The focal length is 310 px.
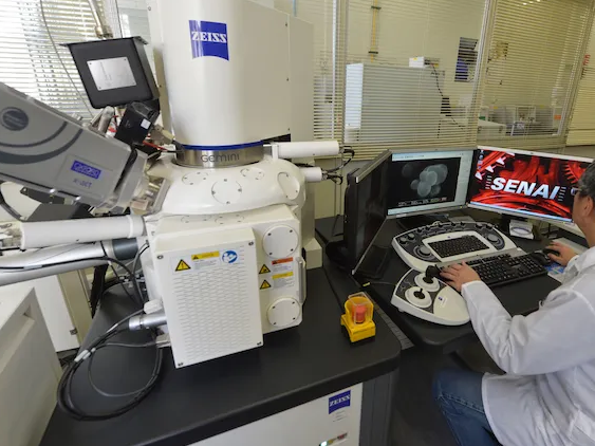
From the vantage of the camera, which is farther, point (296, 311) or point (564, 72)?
point (564, 72)

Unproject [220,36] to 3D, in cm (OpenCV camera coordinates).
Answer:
(-18, -43, 74)

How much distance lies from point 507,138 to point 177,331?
2.61 metres

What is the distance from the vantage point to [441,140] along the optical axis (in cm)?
208

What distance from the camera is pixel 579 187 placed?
807 millimetres

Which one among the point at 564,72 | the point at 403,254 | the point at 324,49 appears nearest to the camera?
the point at 403,254

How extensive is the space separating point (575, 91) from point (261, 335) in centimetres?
316

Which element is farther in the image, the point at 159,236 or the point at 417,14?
the point at 417,14

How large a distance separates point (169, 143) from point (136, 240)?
0.28 m

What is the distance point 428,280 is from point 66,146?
1.05 meters

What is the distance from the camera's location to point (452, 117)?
2.04 m

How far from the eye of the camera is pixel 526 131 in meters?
2.32

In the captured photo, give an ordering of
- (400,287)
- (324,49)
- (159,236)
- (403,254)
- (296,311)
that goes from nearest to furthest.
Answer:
(159,236), (296,311), (400,287), (403,254), (324,49)

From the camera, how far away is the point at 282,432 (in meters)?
0.78

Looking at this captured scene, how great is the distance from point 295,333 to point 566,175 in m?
1.49

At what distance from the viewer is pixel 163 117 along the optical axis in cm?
93

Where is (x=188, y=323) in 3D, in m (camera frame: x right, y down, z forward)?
(-0.23, 0.21, 0.69)

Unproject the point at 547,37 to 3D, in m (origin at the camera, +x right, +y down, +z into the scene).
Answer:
(1.85, -1.37, 2.12)

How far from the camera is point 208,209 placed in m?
0.73

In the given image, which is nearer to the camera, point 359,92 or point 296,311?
point 296,311

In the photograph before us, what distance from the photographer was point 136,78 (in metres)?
0.76

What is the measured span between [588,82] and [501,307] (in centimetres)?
276

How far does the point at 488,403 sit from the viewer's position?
0.95 metres
